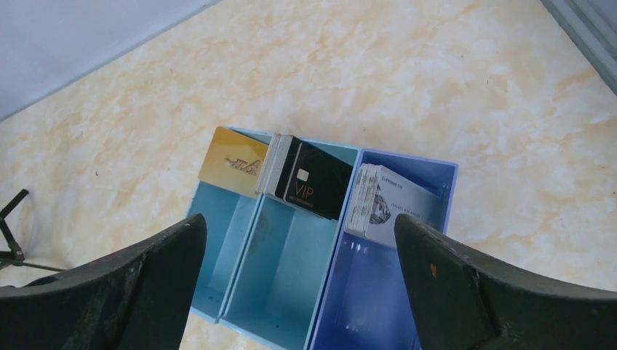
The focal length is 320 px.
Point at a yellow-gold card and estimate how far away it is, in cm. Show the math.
Pixel: (230, 170)
Edges: (226, 189), (244, 136)
Apparent size = √((244 − 226)² + (189 − 136)²) = 56 px
Real size ≈ 5.4 cm
Depth = focal length × real size ÷ apparent size = 320 × 5.4 ÷ 56 = 30.9 cm
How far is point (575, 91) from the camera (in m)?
0.287
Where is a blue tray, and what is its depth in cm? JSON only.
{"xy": [365, 320], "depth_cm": 28.4}
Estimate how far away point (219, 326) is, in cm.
33.0
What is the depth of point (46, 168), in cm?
49.9
